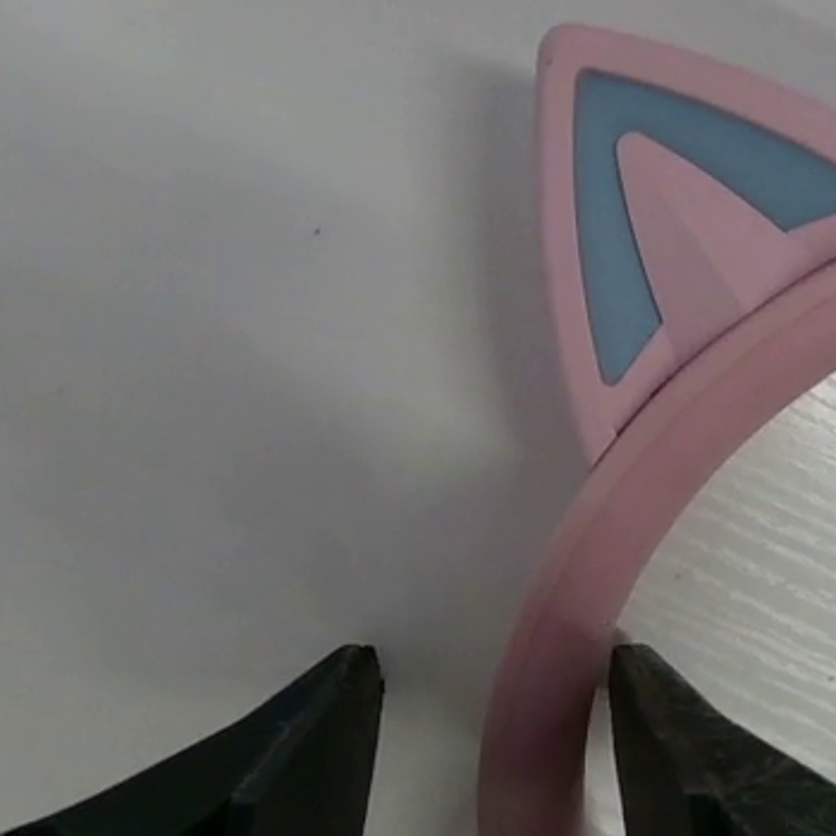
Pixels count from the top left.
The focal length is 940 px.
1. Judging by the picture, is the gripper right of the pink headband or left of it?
left
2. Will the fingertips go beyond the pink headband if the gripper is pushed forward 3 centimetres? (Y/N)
Y
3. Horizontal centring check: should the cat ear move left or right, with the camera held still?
left
